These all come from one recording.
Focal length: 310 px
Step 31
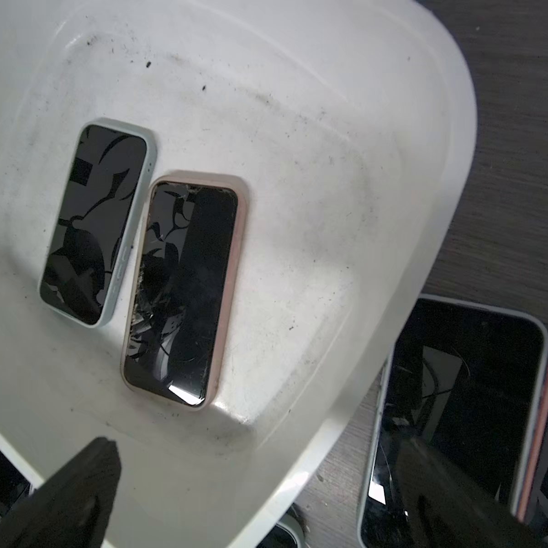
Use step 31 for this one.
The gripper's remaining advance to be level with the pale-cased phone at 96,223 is 6.9 inches.
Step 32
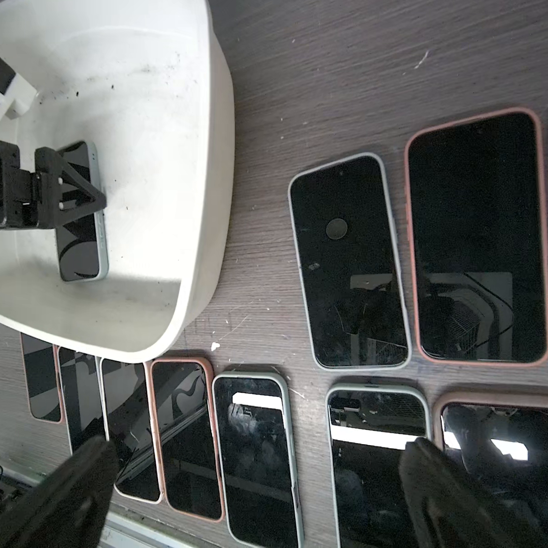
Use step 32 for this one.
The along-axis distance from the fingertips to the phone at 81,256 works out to 10.5 inches.
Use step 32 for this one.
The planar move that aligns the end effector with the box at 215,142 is 1.5 inches to the left and 2.7 inches up.
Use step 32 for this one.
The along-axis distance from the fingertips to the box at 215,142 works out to 6.4 inches.
